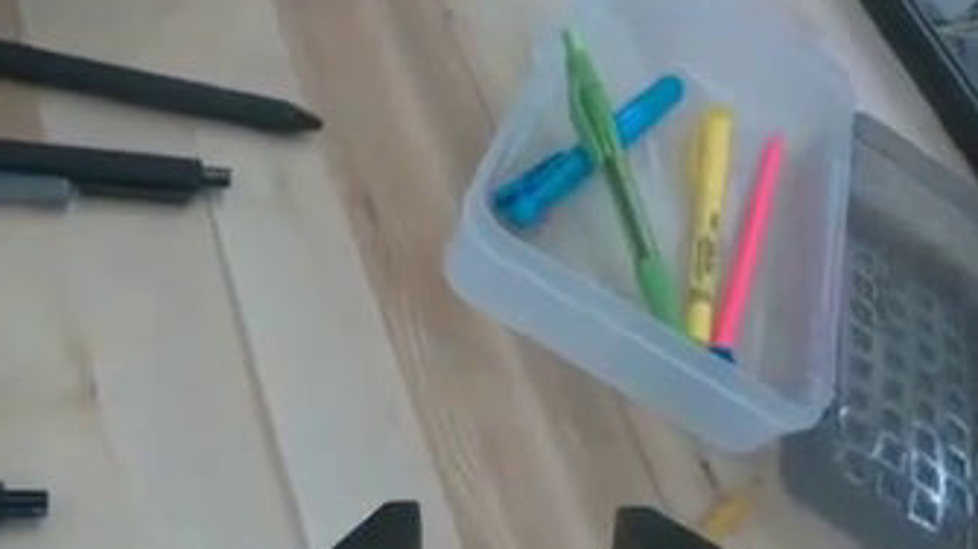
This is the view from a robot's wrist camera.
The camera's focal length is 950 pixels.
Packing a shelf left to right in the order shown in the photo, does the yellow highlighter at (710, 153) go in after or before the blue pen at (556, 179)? After
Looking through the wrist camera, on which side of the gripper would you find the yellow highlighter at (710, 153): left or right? Right
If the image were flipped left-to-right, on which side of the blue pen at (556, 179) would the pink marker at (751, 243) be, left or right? Left
